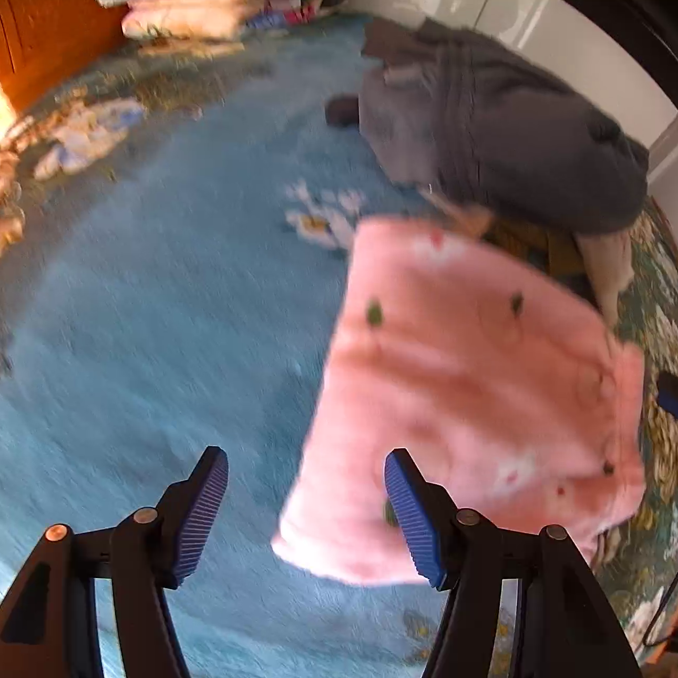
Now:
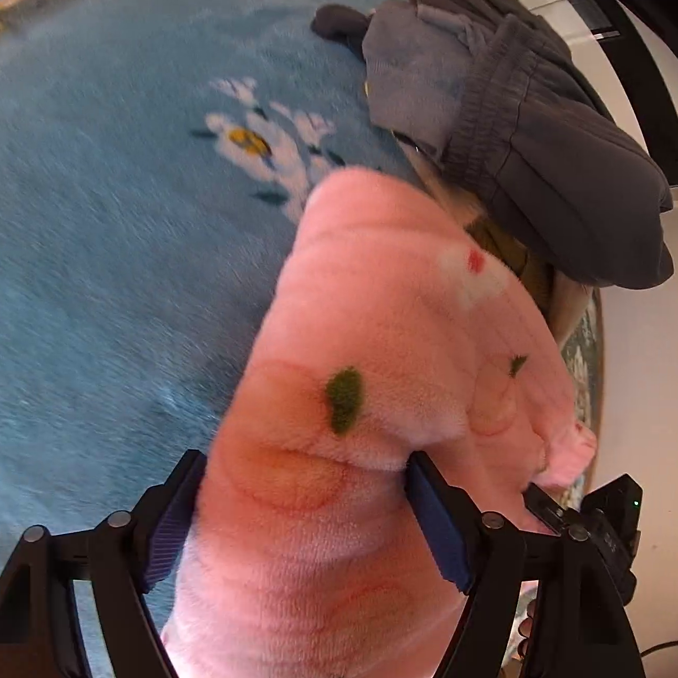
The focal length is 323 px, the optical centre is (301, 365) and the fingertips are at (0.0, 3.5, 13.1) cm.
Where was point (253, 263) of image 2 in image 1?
[335, 292]
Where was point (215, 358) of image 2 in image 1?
[321, 343]
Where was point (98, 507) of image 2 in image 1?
[254, 430]
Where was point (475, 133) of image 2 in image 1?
[453, 159]
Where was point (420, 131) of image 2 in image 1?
[418, 175]
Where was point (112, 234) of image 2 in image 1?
[252, 289]
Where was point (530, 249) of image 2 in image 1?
[545, 227]
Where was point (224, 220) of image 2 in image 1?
[313, 274]
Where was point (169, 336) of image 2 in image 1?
[293, 335]
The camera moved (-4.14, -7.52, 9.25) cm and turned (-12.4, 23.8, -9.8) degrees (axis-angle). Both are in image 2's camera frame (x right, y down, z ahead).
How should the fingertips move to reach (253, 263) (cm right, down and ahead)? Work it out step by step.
Same point in image 1: (335, 292)
Lens distortion: small
Without the rotation = (335, 292) rotated by (12.4, -23.8, 9.8) degrees = (215, 204)
Shift in y = 204 - 263 = -59 px
Pixels from centre = 204 - 365 = -161 px
Depth = (focal length * move down - pixels from centre * move ahead) / shift = (323 * (-7.52) - (-161) * 9.25) / (-59) = (-2428.96 - (-1489.25)) / (-59) = -939.71 / (-59) = 15.9 cm
Right of the camera: about -2.5 cm
Down from the camera: about -5.3 cm
Offset = (right, down, depth) - fingertips = (-2.5, -5.3, 15.9) - (0.0, 3.5, 13.1) = (-2.5, -8.8, 2.8) cm
If I closed now, would that point be between the fingertips? no
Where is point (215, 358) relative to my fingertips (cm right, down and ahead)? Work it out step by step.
Same point in image 1: (321, 343)
Lens distortion: small
Without the rotation = (321, 343) rotated by (12.4, -23.8, 9.8) degrees = (190, 258)
Shift in y = 258 - 358 = -100 px
Pixels from centre = 258 - 365 = -107 px
Depth = (focal length * move down - pixels from centre * move ahead) / shift = (323 * (-7.52) - (-107) * 9.25) / (-100) = (-2428.96 - (-989.75)) / (-100) = -1439.21 / (-100) = 14.4 cm
Right of the camera = (x - centre x) * depth / focal length = (215 - 301) * 14.4 / 323 = -3.8 cm
Down from the camera = (y - centre y) * depth / focal length = (358 - 365) * 14.4 / 323 = -0.3 cm
Offset = (right, down, depth) - fingertips = (-3.8, -0.3, 14.4) - (0.0, 3.5, 13.1) = (-3.8, -3.8, 1.3) cm
If I closed now, would that point be between the fingertips? no
